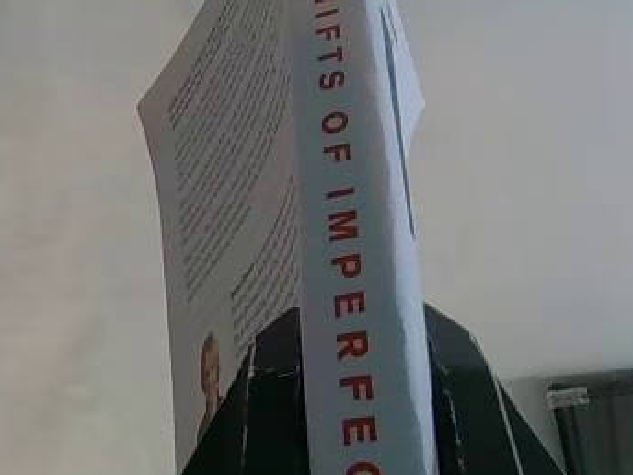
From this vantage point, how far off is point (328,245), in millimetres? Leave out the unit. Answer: 77
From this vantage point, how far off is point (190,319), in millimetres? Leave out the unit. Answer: 171
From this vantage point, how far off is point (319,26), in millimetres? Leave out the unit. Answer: 94
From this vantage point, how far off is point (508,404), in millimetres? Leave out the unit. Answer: 77
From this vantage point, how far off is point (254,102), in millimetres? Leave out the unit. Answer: 159
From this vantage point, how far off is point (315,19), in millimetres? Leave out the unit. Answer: 95
